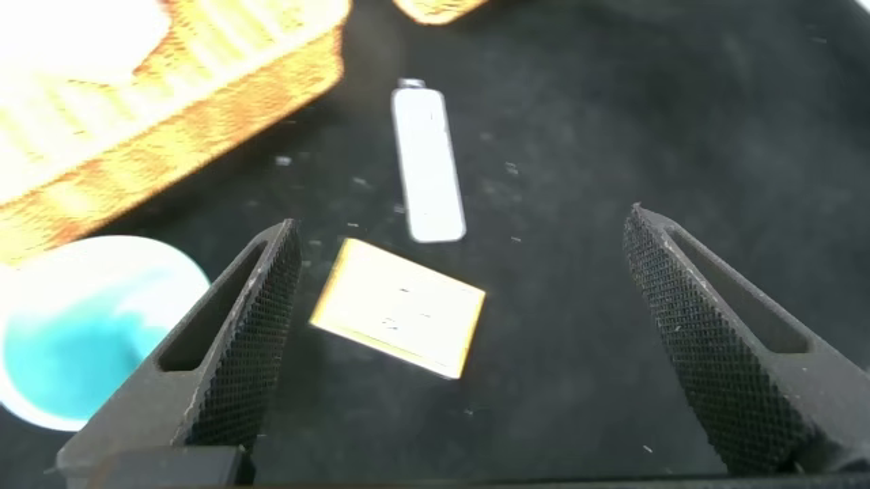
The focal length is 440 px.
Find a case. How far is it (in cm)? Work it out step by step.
Pixel: (427, 163)
Edge pixels: (398, 164), (453, 156)
Apparent span = √((453 - 398)² + (164 - 156)²) = 56 px
Actual span ≈ 4.4 cm
Depth = focal length · actual span / apparent span = 440 · 4.4 / 56 = 34.6 cm
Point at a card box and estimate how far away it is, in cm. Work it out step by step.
Pixel: (398, 323)
Edge pixels: (328, 279), (472, 336)
Apparent span = √((472 - 328)² + (336 - 279)²) = 155 px
Actual span ≈ 10.0 cm
Depth = focal length · actual span / apparent span = 440 · 10.0 / 155 = 28.4 cm
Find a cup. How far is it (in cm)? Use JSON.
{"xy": [82, 333], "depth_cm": 21.8}
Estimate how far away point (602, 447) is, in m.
0.299
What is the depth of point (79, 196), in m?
0.243
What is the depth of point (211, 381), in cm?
7.2
